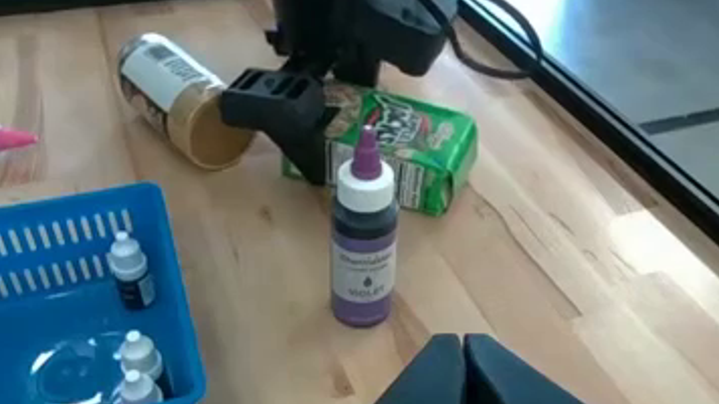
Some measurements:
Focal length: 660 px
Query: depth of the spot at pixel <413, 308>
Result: It's roughly 38.0 centimeters from the lens.
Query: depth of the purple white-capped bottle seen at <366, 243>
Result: It's roughly 32.8 centimeters from the lens.
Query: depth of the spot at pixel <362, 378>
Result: It's roughly 34.1 centimeters from the lens.
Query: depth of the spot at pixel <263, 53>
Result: It's roughly 62.6 centimeters from the lens.
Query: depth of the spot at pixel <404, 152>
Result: It's roughly 43.4 centimeters from the lens.
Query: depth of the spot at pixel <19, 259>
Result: It's roughly 36.4 centimeters from the lens.
